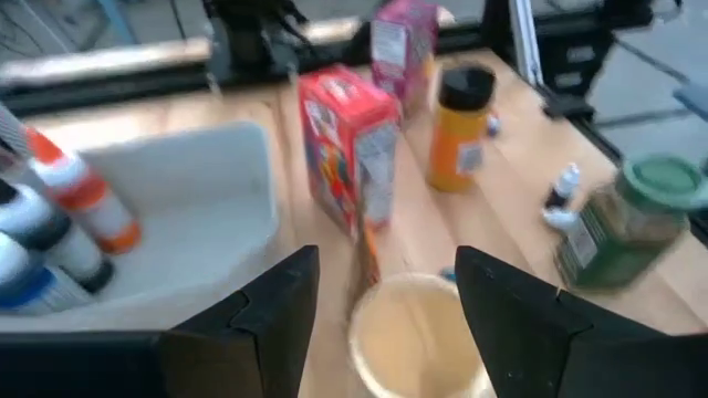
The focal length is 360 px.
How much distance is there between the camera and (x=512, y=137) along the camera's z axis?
405mm

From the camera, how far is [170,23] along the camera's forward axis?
269.9 cm

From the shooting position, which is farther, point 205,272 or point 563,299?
point 205,272

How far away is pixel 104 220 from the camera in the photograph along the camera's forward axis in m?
0.283

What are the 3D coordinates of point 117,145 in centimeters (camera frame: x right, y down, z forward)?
(-19.4, -4.6, 28.8)

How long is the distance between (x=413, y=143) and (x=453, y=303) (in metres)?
0.275

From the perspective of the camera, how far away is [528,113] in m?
0.437

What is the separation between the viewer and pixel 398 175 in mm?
370

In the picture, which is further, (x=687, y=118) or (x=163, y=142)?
(x=687, y=118)

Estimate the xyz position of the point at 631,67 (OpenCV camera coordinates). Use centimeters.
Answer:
(166.9, -81.8, 215.5)

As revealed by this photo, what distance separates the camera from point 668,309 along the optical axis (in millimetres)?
261

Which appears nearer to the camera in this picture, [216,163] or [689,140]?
[216,163]

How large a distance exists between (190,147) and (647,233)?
33.6 centimetres

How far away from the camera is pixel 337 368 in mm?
241

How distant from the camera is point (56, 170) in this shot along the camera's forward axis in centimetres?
24.7

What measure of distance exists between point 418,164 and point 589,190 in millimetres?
167

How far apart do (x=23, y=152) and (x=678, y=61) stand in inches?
117.51

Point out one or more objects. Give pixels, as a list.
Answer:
- small tan cup [418, 334]
